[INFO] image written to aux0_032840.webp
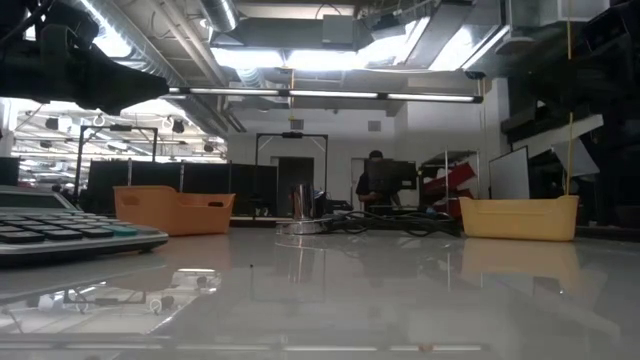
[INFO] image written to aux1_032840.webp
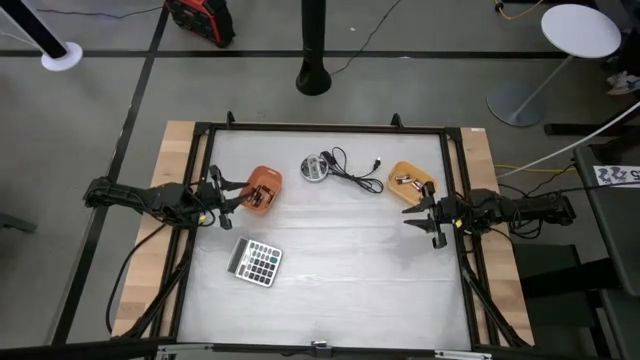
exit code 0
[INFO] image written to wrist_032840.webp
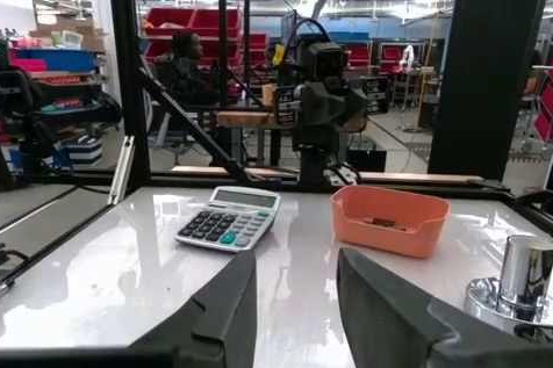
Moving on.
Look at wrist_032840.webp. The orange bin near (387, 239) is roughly 14.8 cm across.
